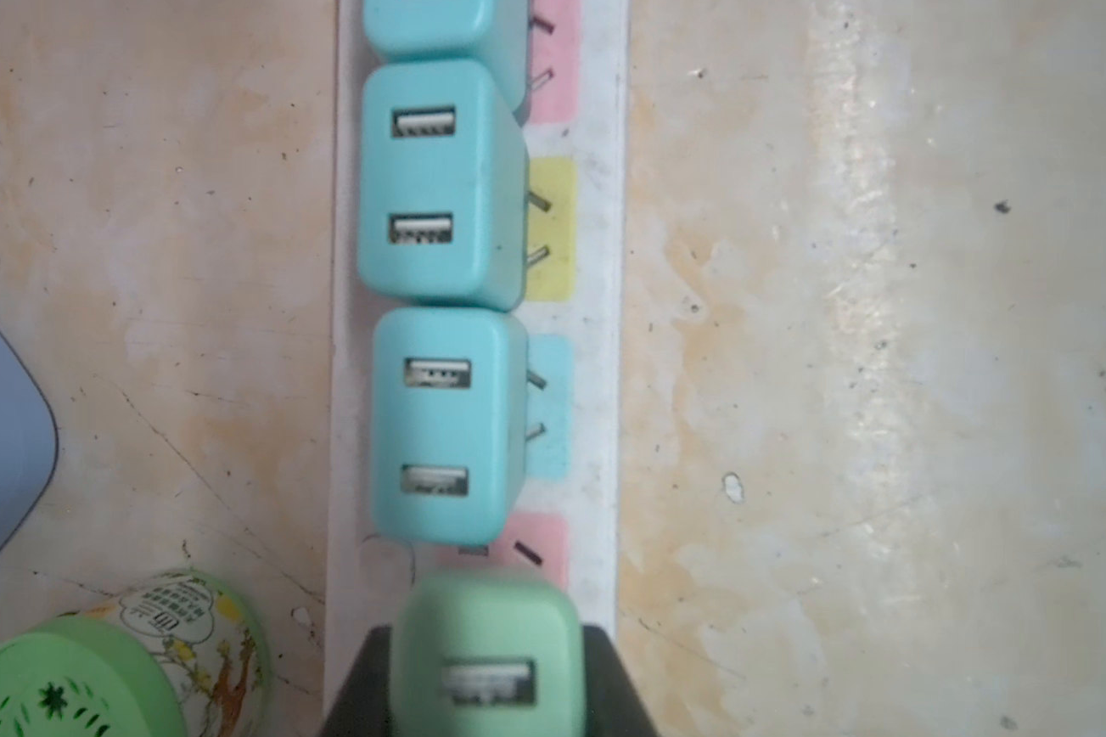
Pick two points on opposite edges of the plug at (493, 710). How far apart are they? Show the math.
True size ~ 2.5 cm
Opposite edges: (390, 710), (586, 710)
Size in pixels = 586 - 390 = 196 px
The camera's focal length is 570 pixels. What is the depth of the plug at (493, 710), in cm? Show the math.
Distance = focal length * true size / size in pixels = 570 * 2.5 / 196 = 7.3 cm
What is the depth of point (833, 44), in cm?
15.7
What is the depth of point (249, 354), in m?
0.20
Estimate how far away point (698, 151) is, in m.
0.17
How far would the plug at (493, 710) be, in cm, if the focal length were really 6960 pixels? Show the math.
Distance = focal length * true size / size in pixels = 6960 * 2.5 / 196 = 88.8 cm
